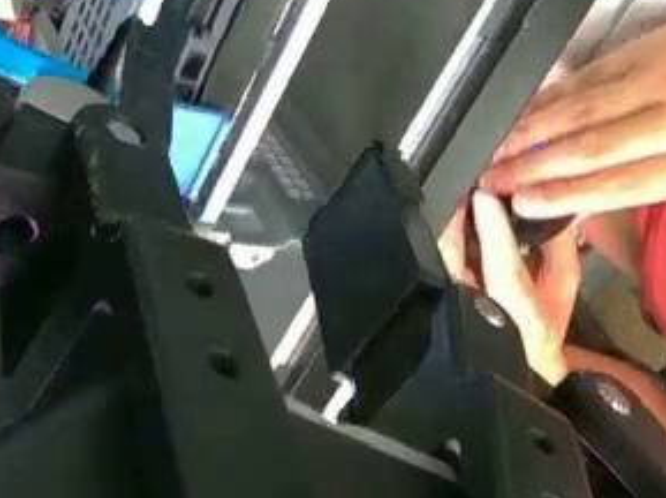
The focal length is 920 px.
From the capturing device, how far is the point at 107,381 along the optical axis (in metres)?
0.080

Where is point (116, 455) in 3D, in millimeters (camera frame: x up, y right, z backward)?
(-17, -18, -74)

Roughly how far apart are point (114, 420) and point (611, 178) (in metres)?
0.439

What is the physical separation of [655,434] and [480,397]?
0.102 ft

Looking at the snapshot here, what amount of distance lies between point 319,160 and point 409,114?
6.2 centimetres

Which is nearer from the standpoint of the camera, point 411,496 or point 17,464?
point 17,464

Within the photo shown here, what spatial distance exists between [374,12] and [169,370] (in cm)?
24.0

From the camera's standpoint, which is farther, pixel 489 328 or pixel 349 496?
pixel 489 328

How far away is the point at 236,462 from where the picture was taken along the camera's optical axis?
71 millimetres

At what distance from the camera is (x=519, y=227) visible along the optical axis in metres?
0.509

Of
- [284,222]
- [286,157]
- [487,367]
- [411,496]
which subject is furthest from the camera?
[286,157]

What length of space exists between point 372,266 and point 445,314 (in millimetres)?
20

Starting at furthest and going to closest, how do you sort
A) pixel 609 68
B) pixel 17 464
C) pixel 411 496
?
pixel 609 68 > pixel 411 496 > pixel 17 464

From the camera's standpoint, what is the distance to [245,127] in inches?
9.59

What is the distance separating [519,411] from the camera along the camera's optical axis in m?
0.100

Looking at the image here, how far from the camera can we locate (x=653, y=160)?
19.09 inches

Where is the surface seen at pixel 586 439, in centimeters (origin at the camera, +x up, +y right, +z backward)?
(-2.3, 3.0, -11.7)

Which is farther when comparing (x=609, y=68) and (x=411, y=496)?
(x=609, y=68)

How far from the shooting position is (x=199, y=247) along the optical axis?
0.307ft

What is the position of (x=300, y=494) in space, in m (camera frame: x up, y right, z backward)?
(-0.019, -0.003, -0.072)

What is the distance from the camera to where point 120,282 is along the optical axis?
87 mm

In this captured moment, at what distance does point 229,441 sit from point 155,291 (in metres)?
0.017

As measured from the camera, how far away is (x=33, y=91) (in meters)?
0.117
